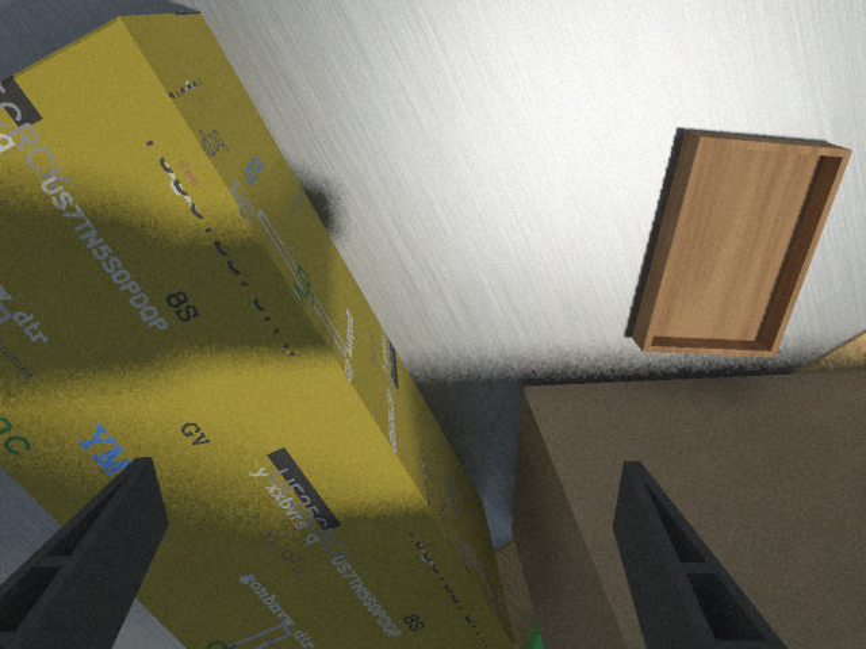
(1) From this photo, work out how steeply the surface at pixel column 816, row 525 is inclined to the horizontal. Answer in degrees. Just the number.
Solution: 90
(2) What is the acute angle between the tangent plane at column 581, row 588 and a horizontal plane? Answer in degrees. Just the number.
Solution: 90
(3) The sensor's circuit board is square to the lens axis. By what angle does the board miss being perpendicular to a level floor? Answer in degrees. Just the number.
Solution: 63
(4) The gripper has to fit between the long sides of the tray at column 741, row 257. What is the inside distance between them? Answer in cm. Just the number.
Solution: 5.1
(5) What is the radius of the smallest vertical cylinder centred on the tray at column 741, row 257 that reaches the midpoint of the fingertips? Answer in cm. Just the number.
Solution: 13.5
